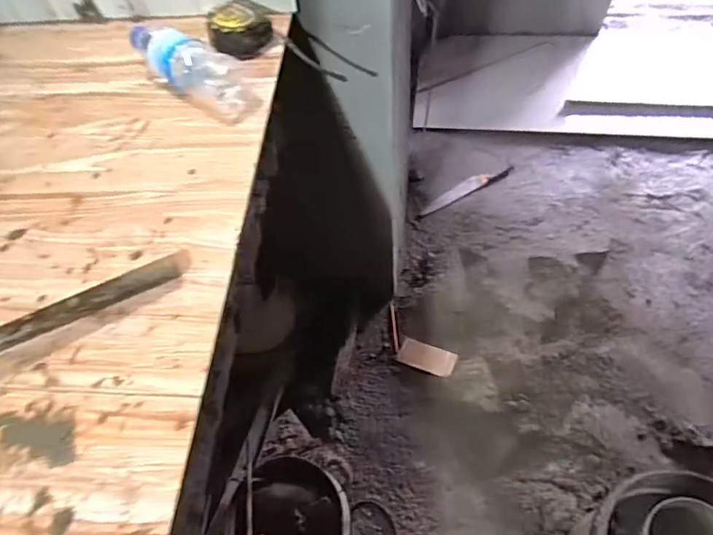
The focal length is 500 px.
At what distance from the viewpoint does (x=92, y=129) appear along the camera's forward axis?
0.68 meters

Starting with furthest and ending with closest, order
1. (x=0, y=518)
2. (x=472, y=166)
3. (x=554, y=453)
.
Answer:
(x=472, y=166), (x=554, y=453), (x=0, y=518)

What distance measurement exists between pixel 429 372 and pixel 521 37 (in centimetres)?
155.3

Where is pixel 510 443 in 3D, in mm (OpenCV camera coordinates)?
(402, 459, 1313)

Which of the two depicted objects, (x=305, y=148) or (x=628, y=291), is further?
(x=628, y=291)

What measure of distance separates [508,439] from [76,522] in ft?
3.74

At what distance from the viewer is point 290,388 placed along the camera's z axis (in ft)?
4.61

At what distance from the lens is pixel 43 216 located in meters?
0.60

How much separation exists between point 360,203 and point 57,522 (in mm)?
1166

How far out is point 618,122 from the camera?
210.0 cm

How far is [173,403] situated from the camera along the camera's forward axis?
1.499ft

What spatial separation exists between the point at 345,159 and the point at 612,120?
132.9cm

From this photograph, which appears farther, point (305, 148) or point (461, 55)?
point (461, 55)

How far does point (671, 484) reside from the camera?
94.2cm

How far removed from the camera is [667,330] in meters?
1.50

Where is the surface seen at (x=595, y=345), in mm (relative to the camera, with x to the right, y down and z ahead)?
(694, 228, 1463)

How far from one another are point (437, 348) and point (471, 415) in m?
0.21

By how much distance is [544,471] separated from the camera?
1312 mm

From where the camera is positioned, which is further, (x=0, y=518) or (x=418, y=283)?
(x=418, y=283)

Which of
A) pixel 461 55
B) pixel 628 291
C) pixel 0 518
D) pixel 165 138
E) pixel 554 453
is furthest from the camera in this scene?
pixel 461 55

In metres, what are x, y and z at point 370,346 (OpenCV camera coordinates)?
(0.043, 0.242, 1.540)

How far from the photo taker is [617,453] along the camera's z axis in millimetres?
1318

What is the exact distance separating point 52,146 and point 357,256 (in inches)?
37.23
